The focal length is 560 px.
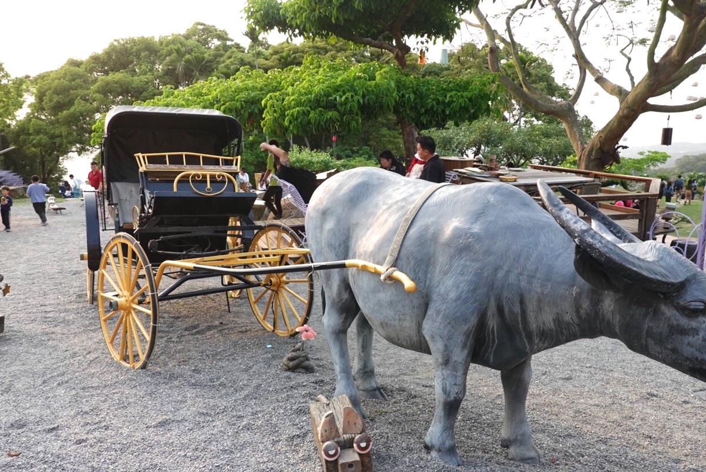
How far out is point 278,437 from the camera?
335 centimetres

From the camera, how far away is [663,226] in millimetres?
9389

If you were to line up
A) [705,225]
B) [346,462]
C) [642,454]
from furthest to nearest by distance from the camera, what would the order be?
1. [705,225]
2. [642,454]
3. [346,462]

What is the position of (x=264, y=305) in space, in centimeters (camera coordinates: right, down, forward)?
(-104, 81, 658)

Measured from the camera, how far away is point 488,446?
10.4 ft

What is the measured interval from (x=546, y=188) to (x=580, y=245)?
30cm

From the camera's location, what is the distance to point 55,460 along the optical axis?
3.10 meters

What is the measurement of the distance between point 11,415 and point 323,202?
247 cm

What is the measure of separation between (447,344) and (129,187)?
4.85 meters

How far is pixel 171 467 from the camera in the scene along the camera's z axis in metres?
3.04

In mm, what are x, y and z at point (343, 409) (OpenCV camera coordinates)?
(-49, 873, 2854)

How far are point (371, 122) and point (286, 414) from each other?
20.3 m

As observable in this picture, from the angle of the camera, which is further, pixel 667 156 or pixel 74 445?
pixel 667 156

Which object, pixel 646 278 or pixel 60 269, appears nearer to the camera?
pixel 646 278

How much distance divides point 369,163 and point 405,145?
182 inches

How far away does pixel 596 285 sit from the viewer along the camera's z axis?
7.16 ft

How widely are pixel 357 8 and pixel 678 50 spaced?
21.8 ft

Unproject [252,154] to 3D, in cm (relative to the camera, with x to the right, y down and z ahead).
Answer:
(-411, -333, 2284)

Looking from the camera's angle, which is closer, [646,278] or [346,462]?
[646,278]

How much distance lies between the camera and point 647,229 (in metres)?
8.09

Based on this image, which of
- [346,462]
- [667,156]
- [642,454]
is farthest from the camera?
[667,156]

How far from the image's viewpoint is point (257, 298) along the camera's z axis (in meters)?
5.63

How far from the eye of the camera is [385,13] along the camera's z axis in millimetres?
9758
